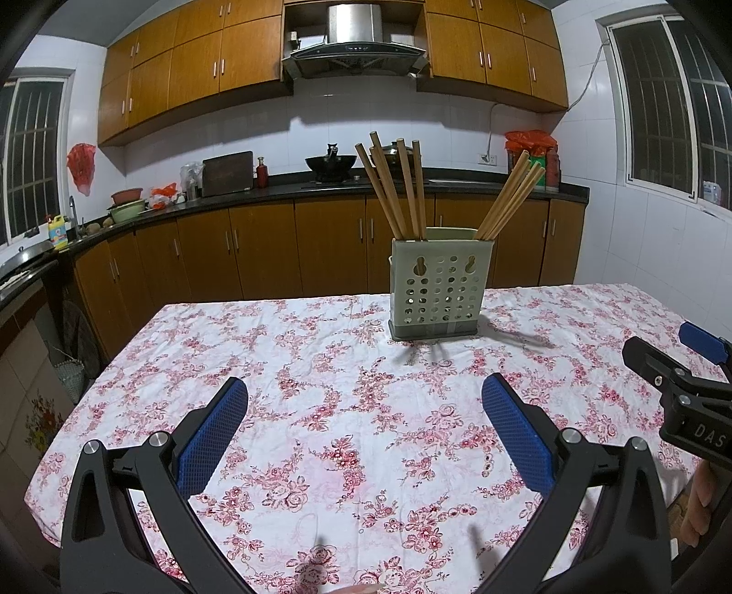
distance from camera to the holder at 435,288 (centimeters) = 36
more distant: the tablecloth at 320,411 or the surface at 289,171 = surface at 289,171
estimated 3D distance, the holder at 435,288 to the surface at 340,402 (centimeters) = 19
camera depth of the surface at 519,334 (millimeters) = 390
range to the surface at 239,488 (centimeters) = 18
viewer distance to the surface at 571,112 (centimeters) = 134
